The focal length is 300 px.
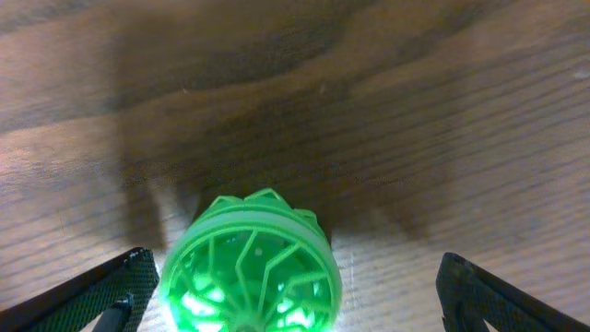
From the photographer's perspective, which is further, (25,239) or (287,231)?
(25,239)

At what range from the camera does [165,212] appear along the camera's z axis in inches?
4.02

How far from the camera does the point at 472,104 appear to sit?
9.6 cm

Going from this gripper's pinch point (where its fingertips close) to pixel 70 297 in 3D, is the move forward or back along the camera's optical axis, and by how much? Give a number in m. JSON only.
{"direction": "back", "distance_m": 0.031}

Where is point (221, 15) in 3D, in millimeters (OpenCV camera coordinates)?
(-21, -44, 88)

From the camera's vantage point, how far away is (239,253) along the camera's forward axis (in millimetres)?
82

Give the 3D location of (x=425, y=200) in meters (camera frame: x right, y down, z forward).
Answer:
(0.046, 0.012, 0.103)

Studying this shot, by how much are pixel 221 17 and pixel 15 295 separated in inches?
4.84

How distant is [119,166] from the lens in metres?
0.10

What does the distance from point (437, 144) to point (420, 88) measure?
0.063ft

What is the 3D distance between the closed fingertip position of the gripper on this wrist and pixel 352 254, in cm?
2.5

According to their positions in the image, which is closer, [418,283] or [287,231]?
[287,231]

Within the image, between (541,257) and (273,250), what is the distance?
10.2 centimetres

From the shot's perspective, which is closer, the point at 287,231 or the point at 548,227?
the point at 287,231

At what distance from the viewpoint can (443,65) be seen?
0.305ft

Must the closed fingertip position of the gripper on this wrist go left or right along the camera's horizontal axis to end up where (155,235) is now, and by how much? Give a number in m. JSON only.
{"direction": "left", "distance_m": 0.048}

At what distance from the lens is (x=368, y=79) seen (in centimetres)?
9.3

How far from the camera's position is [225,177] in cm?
10.0

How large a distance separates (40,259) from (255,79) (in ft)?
0.33

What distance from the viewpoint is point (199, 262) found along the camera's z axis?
0.08 m

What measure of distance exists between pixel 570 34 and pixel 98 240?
6.60 inches

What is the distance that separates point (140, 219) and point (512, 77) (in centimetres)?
13.1

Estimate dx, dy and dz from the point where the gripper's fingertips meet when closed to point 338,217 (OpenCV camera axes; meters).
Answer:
(0.016, -0.017, 0.009)

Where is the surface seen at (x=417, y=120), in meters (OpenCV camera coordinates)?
(0.040, -0.014, 0.097)

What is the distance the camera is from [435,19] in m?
0.09
